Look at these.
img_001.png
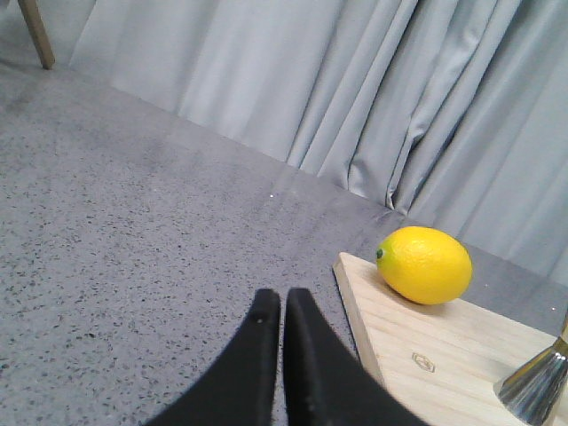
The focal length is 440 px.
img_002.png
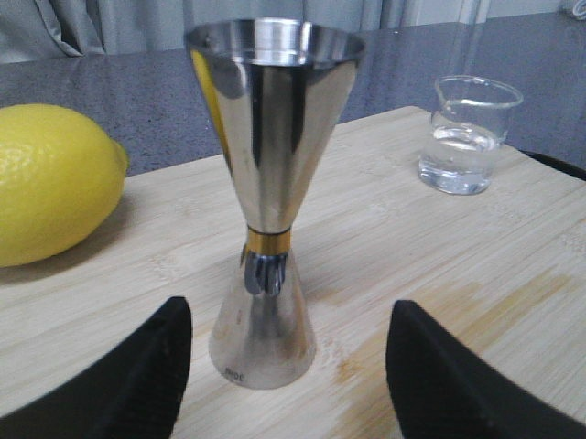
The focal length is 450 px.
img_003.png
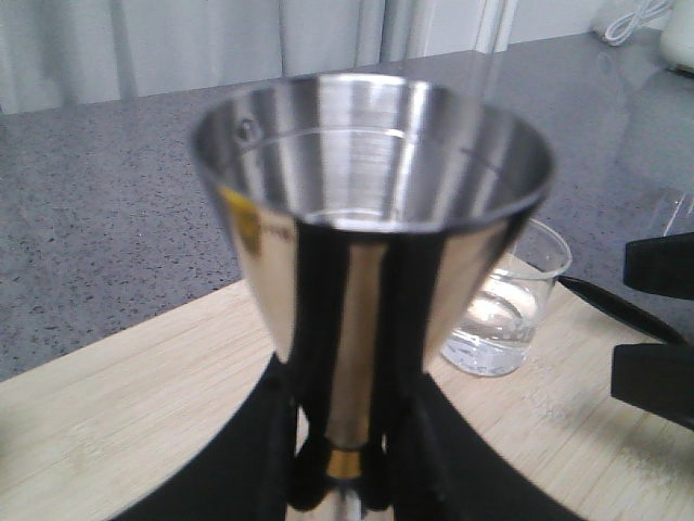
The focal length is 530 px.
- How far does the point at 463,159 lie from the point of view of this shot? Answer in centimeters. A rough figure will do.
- Roughly 10 centimetres
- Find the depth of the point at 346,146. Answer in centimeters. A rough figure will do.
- Roughly 10 centimetres
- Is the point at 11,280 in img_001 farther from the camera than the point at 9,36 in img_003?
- No
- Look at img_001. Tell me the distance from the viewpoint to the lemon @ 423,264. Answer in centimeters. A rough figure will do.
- Roughly 36 centimetres
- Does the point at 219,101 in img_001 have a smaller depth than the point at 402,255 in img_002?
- No
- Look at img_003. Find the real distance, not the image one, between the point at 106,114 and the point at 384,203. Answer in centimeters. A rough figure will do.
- Roughly 45 centimetres
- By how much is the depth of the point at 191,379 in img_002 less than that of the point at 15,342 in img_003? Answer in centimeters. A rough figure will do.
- 9 centimetres
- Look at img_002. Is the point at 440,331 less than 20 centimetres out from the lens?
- Yes
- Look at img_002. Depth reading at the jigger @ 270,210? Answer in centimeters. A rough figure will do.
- Roughly 13 centimetres
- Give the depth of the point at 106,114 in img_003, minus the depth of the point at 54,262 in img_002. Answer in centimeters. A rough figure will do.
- 28 centimetres
